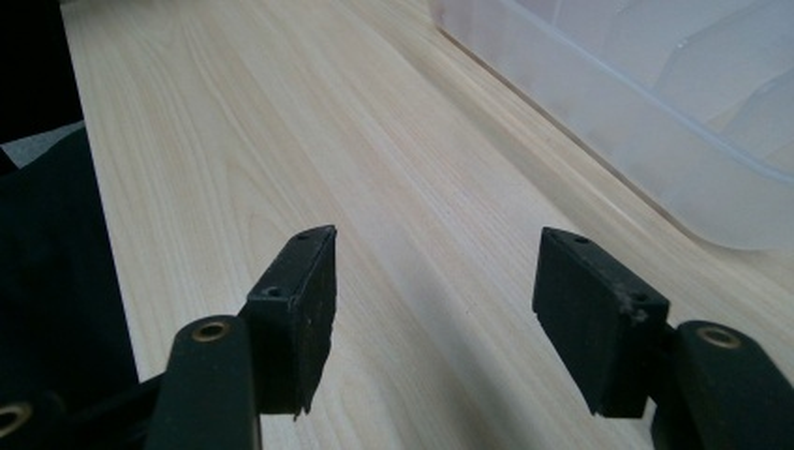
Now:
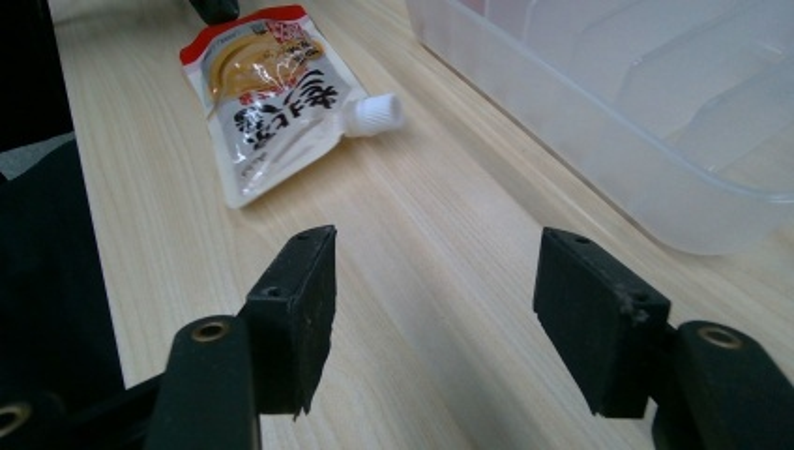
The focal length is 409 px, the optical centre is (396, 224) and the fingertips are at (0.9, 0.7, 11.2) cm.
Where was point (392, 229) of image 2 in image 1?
[412, 220]
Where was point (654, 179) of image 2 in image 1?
[695, 168]
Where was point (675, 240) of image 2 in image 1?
[711, 235]
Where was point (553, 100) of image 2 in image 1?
[584, 86]
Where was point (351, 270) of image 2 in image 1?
[370, 263]
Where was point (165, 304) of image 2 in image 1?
[179, 296]
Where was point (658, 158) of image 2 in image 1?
[701, 146]
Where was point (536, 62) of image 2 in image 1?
[568, 46]
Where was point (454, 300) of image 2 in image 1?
[478, 295]
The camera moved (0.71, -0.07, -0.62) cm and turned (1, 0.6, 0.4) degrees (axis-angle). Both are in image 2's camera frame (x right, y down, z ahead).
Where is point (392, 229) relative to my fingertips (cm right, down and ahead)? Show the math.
In image 1: (412, 220)
Lens distortion: small
Without the rotation = (412, 220) rotated by (-1, -0.6, -0.4) degrees = (408, 227)
Disparity in x = 408 - 392 = 16 px
Pixels from centre = 408 - 396 = 12 px
Depth = (focal length · move right - pixels from centre · move ahead) / disparity = (409 · 0.71 - 12 · (-0.62)) / 16 = (290.39 - (-7.44)) / 16 = 297.83 / 16 = 18.6 cm
Right of the camera = (x - centre x) · depth / focal length = (392 - 396) · 18.6 / 409 = -0.2 cm
Down from the camera = (y - centre y) · depth / focal length = (229 - 224) · 18.6 / 409 = 0.2 cm
From the fingertips = (right, down, depth) - fingertips = (-0.2, 0.2, 18.6) - (0.9, 0.7, 11.2) = (-1.1, -0.5, 7.4) cm
Is that point where the fingertips would close? no
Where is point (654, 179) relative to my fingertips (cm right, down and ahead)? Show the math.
In image 1: (695, 168)
Lens distortion: small
Without the rotation = (695, 168) rotated by (-1, -0.6, -0.4) degrees = (687, 174)
Disparity in x = 687 - 654 = 33 px
Pixels from centre = 687 - 396 = 291 px
Depth = (focal length · move right - pixels from centre · move ahead) / disparity = (409 · 0.71 - 291 · (-0.62)) / 33 = (290.39 - (-180.42)) / 33 = 470.81 / 33 = 14.3 cm
Right of the camera = (x - centre x) · depth / focal length = (654 - 396) · 14.3 / 409 = 9.0 cm
Down from the camera = (y - centre y) · depth / focal length = (179 - 224) · 14.3 / 409 = -1.6 cm
From the fingertips = (right, down, depth) - fingertips = (9.0, -1.6, 14.3) - (0.9, 0.7, 11.2) = (8.1, -2.3, 3.1) cm
Is that point where the fingertips would close? no
